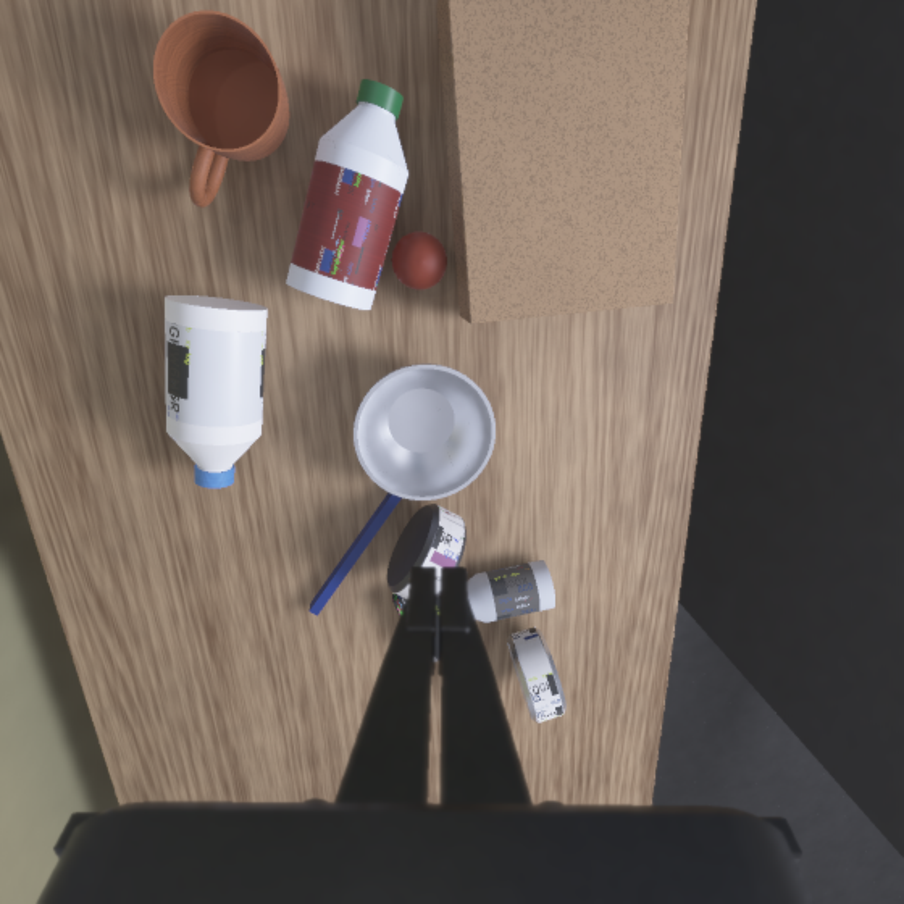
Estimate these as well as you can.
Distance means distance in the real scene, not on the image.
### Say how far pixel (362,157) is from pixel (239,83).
4.4 inches

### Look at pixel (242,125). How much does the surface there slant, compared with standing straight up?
90 degrees

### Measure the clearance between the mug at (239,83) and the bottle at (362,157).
1.0 inches

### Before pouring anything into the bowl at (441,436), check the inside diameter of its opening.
4.3 inches

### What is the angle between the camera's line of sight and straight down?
21 degrees

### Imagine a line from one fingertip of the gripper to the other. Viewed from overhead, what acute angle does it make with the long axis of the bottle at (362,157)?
73 degrees

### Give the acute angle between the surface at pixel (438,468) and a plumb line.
41 degrees

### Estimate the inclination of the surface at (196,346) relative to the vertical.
81 degrees

